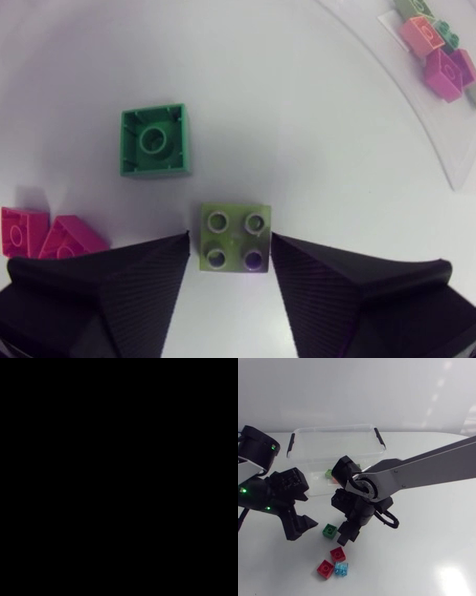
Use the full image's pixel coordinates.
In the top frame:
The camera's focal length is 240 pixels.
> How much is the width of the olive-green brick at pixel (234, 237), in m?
0.03 m
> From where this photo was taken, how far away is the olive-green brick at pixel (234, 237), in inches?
4 in
